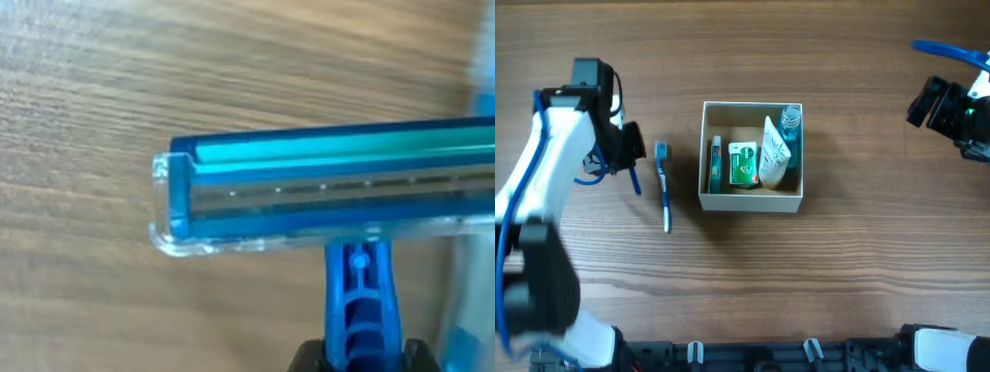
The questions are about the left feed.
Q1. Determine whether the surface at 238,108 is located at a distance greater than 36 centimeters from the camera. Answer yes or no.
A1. no

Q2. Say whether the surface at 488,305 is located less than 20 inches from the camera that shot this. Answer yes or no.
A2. yes

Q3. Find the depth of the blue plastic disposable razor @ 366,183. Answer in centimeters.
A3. 7.4 centimeters

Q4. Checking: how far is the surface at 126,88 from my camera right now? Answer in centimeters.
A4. 15.2 centimeters

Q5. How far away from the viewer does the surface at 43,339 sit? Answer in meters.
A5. 0.186 meters

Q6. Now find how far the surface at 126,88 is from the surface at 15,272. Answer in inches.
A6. 2.4 inches

